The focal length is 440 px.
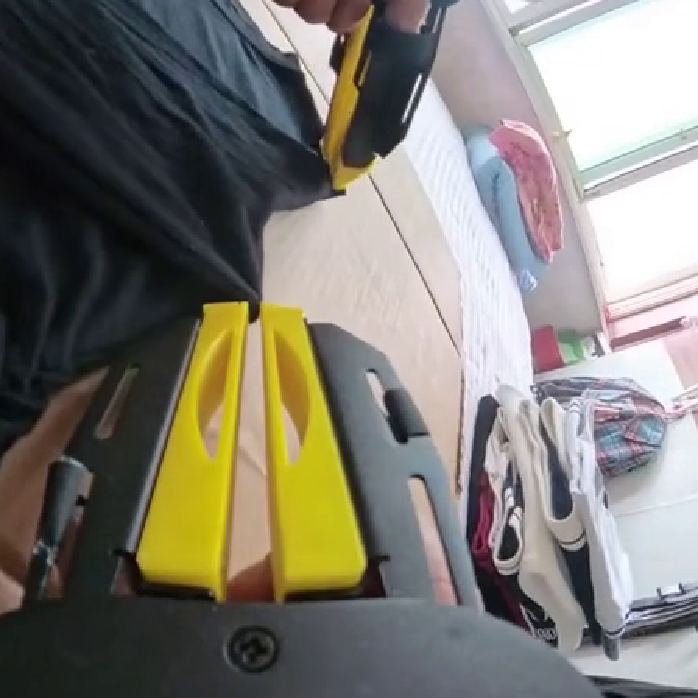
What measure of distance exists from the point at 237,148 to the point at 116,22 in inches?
5.15

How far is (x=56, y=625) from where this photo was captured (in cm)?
4.1

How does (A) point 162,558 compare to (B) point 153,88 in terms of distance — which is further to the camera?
(B) point 153,88

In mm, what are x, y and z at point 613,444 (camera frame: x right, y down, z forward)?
(1409, 511, 2117)

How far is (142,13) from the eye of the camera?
0.236m

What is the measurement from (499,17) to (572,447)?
9.035 feet

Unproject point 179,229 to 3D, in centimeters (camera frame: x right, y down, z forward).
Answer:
(-9.2, -6.6, 22.3)

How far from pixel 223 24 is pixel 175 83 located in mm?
162

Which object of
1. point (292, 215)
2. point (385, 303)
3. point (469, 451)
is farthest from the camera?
point (469, 451)

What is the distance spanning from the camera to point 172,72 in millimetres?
253

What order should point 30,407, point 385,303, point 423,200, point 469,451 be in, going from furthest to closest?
point 423,200
point 469,451
point 385,303
point 30,407

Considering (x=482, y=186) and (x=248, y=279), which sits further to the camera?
(x=482, y=186)

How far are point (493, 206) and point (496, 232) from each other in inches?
5.37

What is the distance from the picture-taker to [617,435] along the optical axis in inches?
84.17

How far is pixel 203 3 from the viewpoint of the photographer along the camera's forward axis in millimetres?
323

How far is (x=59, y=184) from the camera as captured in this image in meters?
0.159

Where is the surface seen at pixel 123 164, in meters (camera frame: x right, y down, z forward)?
(-0.116, -0.098, 0.195)

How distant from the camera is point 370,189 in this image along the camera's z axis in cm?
59.6

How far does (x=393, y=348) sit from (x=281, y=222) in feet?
0.690

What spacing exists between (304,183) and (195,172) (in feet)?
0.512

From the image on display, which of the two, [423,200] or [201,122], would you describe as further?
[423,200]

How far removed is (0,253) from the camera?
12.5cm

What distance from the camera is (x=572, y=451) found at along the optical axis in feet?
2.125
